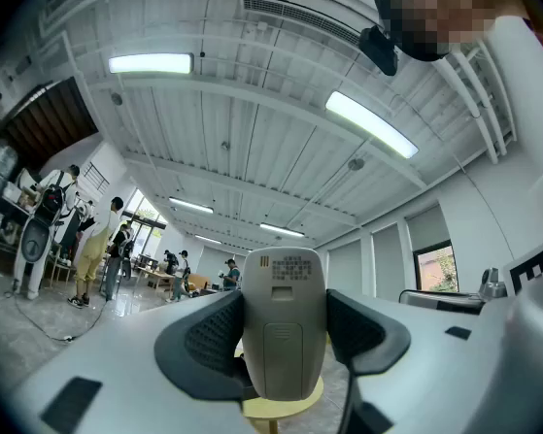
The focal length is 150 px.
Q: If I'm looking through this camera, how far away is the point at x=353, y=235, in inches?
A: About 146.5 inches from the camera.
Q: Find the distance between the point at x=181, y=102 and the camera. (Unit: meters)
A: Roughly 1.627 meters.
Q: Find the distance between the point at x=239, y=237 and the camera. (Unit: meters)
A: It's 5.795 meters away.
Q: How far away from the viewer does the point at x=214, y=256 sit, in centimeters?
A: Looks like 606.5 centimeters.
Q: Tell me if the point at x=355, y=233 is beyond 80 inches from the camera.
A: yes
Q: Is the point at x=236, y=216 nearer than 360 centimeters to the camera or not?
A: no
